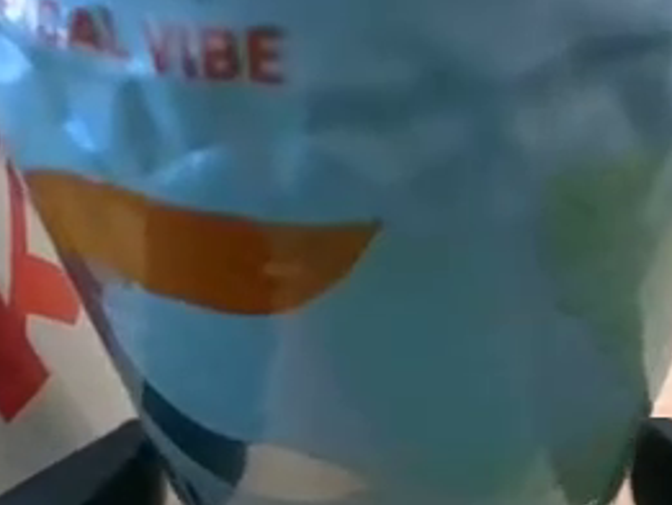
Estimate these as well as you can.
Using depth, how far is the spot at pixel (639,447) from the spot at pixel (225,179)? The distance is about 2.9 inches.
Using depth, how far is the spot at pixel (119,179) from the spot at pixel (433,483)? The distance is about 1.5 inches.
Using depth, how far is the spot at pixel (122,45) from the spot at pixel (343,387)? The distance is about 1.2 inches.
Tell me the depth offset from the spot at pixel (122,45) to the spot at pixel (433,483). 1.0 inches behind.
